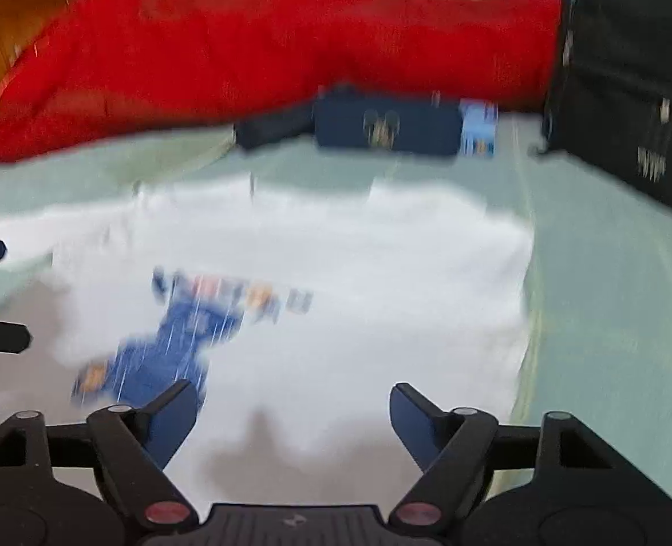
Query: Is the point at <470, 134> more than 34 cm from where the picture was taken?
Result: yes
Query: Is the point at <586, 378> nearer the camera than the point at <585, 100>, or is it the reverse?
Result: the point at <586, 378>
Query: Estimate the distance that separates the point at <122, 248> and the point at <470, 134>. Report lengths in centimetres.
Result: 44 cm
Query: Depth estimate for the point at <192, 51>, please. Report lengths in centimetres.
Result: 73 cm
